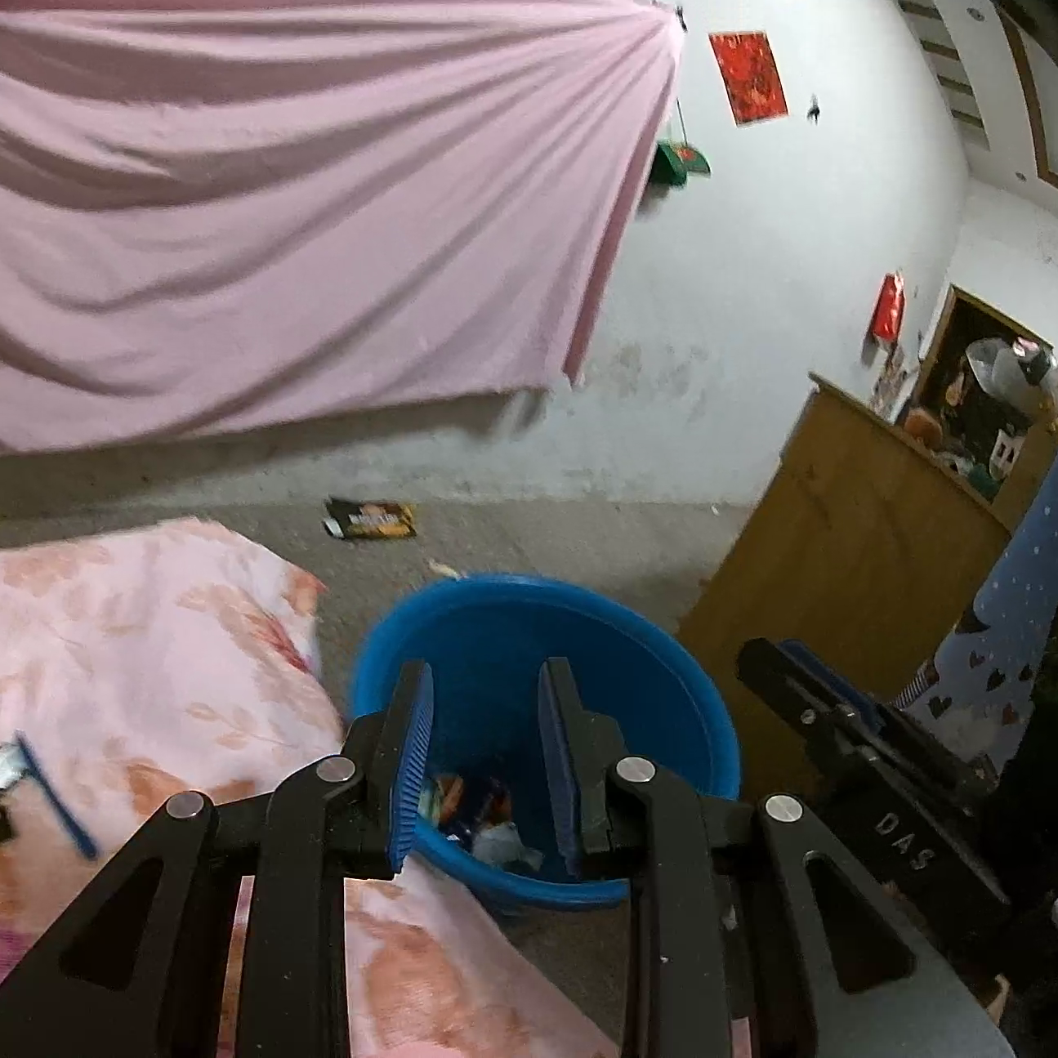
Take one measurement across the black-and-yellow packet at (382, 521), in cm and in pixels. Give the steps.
Real span ~ 22.9 cm
Edges: (323, 518), (415, 524)
Span in pixels = sqrt((415 - 323)**2 + (524 - 518)**2) = 92 px
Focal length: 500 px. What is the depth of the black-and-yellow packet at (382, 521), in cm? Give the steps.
Depth = focal length * real span / span in pixels = 500 * 22.9 / 92 = 124.5 cm
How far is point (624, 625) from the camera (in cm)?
40.6
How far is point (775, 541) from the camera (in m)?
0.692
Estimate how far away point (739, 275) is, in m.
1.274
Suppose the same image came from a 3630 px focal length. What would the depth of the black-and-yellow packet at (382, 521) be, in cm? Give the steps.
Depth = focal length * real span / span in pixels = 3630 * 22.9 / 92 = 903.6 cm
